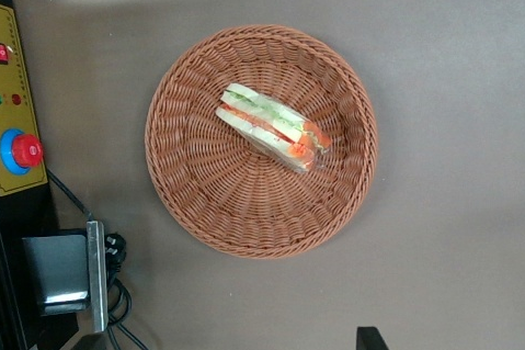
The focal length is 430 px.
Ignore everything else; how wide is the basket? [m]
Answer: 0.292 m.
